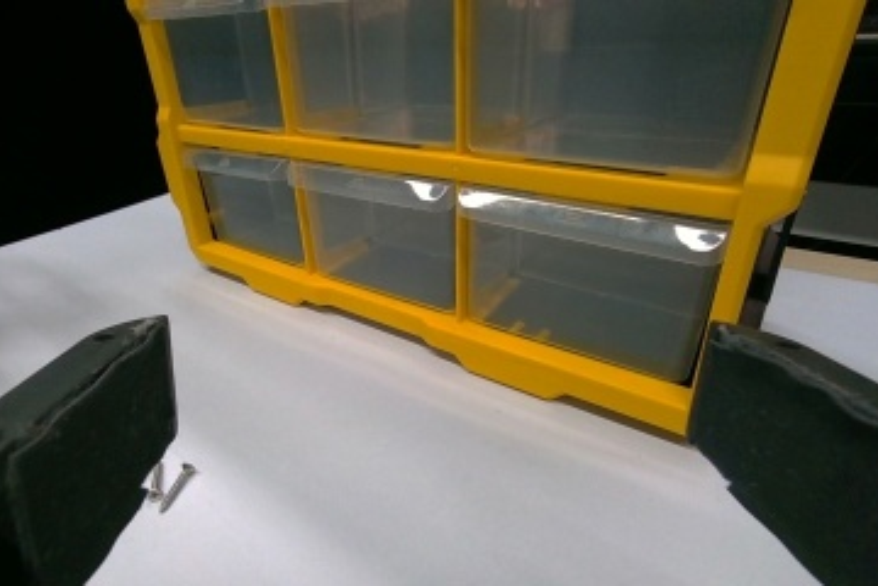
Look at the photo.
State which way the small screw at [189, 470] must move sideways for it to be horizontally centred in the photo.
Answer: right
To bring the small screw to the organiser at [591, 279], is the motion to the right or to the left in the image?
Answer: right
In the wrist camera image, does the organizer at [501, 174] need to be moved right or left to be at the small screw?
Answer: left
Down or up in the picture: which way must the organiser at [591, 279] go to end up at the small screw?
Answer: down
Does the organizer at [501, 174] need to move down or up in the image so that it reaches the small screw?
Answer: down
